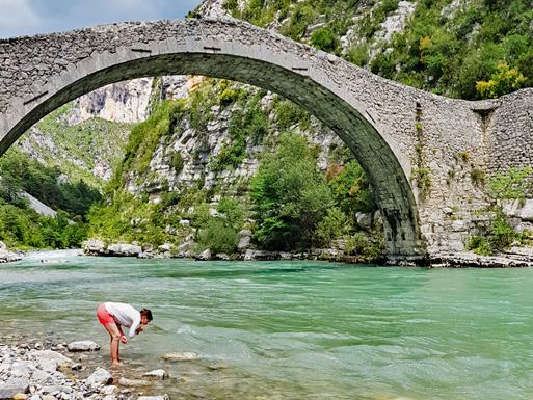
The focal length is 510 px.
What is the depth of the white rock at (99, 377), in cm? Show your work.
Edge pixels: (85, 379), (113, 379)
Real span ≈ 23.4 cm
Span in pixels = 113 − 85 = 28 px
Distance from the camera = focal length × real span ÷ span in pixels = 510 × 23.4 ÷ 28 = 426.2 cm
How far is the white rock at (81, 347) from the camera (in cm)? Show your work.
Edge pixels: (66, 347), (99, 345)
Real span ≈ 36.1 cm
Span in pixels = √((99 − 66)² + (347 − 345)²) = 33 px
Distance from the camera = focal length × real span ÷ span in pixels = 510 × 36.1 ÷ 33 = 557.9 cm
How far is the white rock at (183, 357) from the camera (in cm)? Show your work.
Edge pixels: (162, 357), (199, 356)
Real span ≈ 38.7 cm
Span in pixels = √((199 − 162)² + (357 − 356)²) = 37 px
Distance from the camera = focal length × real span ÷ span in pixels = 510 × 38.7 ÷ 37 = 533.4 cm
